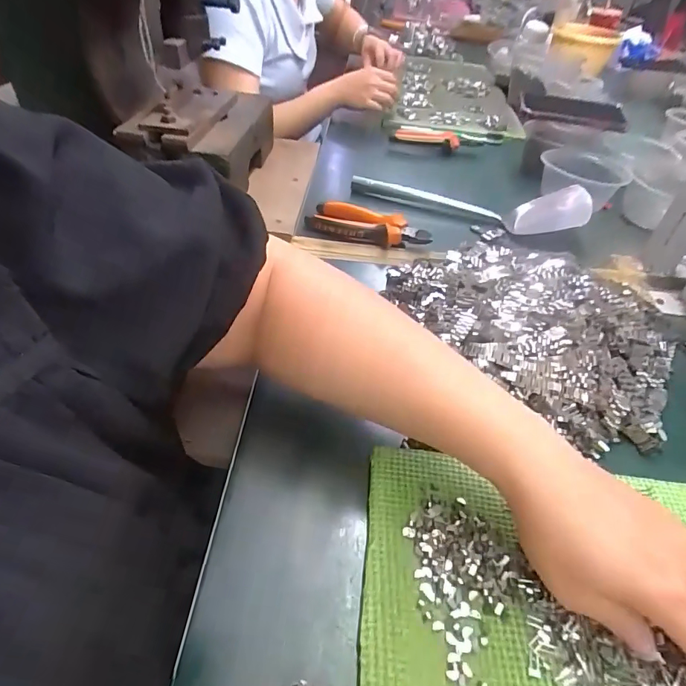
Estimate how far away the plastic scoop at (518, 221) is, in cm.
58.8
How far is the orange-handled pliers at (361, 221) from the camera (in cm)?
52.3
